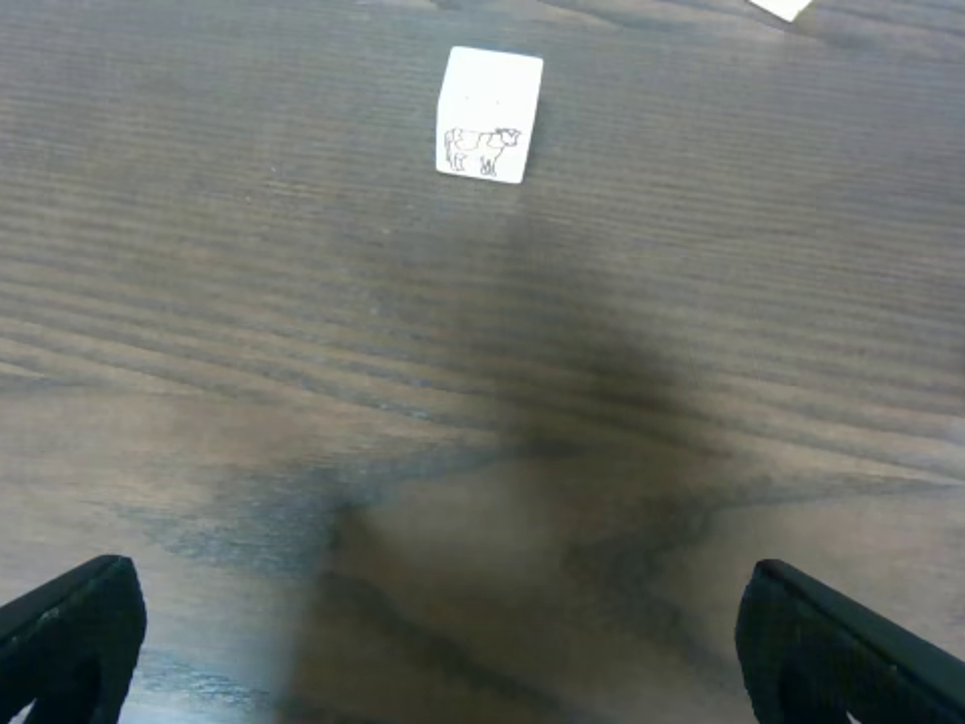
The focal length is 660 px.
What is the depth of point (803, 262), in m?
0.217
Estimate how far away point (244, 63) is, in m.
0.251
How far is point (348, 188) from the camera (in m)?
0.226
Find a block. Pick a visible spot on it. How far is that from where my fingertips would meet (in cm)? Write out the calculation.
Where the fingertips would meet: pixel (427, 593), depth ≈ 9.5 cm
Block: pixel (491, 79), depth ≈ 20.9 cm
Forward = object depth − fingertip depth = 20.9 − 9.5 = 11.4 cm
Right of the fingertips ≈ 1.9 cm
Down from the fingertips ≈ -12.5 cm
Straight-line distance = √(forward² + right² + down²) = √(11.4² + 1.9² + (-12.5)²) = 17.0 cm
